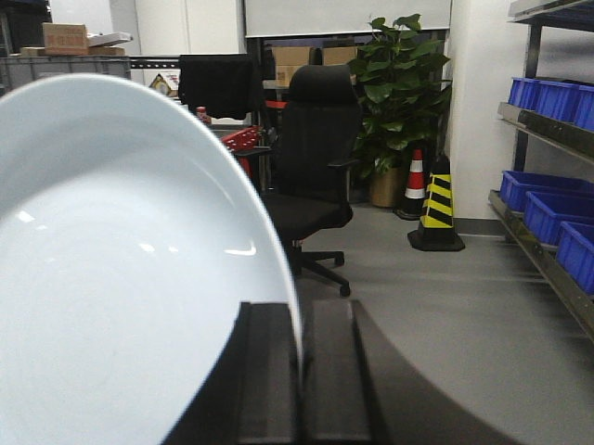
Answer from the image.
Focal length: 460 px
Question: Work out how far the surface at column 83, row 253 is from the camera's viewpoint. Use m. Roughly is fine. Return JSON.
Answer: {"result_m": 0.17}

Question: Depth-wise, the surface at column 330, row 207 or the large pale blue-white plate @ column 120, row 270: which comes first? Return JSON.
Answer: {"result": "large pale blue-white plate @ column 120, row 270"}

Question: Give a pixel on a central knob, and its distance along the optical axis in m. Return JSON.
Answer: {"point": null, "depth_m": null}

